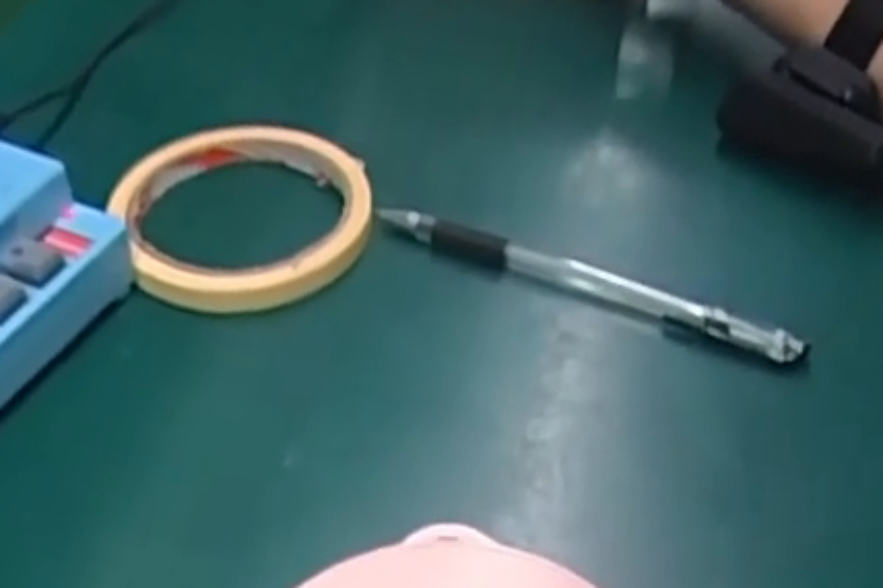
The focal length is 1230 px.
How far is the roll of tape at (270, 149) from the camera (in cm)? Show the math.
Opposite edges: (106, 211), (373, 211)
Physical size parallel to the image plane ~ 9.8 cm
Size in pixels = 373 - 106 = 267 px
Distance from the camera = focal length * physical size / size in pixels = 1230 * 9.8 / 267 = 45.1 cm
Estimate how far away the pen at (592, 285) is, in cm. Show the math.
Opposite edges: (376, 213), (803, 355)
Physical size parallel to the image plane ~ 16.0 cm
Size in pixels = sqrt((803 - 376)**2 + (355 - 213)**2) = 450 px
Distance from the camera = focal length * physical size / size in pixels = 1230 * 16.0 / 450 = 43.7 cm
